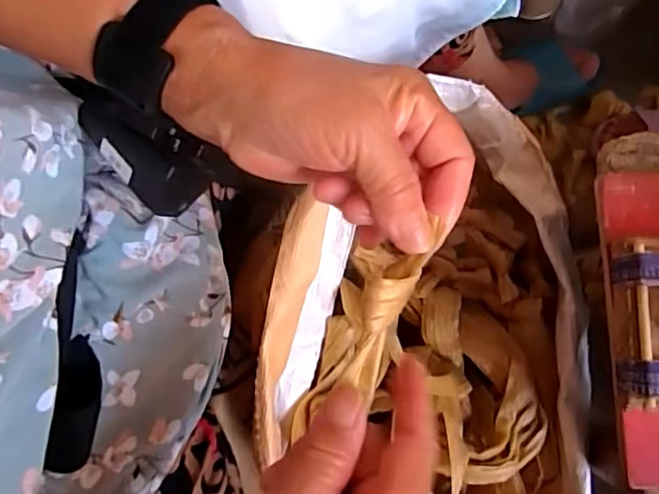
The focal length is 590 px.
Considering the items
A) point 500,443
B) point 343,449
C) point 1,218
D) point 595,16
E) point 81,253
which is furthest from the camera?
point 595,16

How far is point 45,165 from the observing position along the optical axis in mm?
296

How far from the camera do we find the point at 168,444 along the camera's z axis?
1.180 ft

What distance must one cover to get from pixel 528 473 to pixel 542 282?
0.155m

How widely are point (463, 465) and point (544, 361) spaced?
0.105 m

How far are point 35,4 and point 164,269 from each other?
146mm

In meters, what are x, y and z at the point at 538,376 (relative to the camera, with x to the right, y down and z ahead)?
(0.166, 0.102, 0.453)

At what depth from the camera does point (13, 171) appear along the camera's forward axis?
0.279 meters

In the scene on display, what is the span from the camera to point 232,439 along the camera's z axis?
0.473 metres

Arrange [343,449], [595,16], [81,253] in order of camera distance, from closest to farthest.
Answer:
[343,449]
[81,253]
[595,16]

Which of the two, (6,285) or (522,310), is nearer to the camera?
(6,285)

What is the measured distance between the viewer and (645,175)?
315 mm

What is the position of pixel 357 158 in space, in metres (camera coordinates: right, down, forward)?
(0.012, -0.036, 0.240)

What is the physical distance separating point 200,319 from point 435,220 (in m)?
0.173

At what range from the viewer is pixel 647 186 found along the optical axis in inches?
12.34

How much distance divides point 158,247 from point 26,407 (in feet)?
0.337

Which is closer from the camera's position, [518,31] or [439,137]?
[439,137]

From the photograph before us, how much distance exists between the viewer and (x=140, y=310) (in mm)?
342

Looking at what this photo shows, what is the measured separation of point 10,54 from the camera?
13.40 inches

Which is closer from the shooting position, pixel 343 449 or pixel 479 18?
pixel 343 449

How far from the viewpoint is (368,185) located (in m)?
0.244

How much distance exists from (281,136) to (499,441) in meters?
0.298

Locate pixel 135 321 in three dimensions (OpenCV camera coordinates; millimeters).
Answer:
(-106, 41, 345)
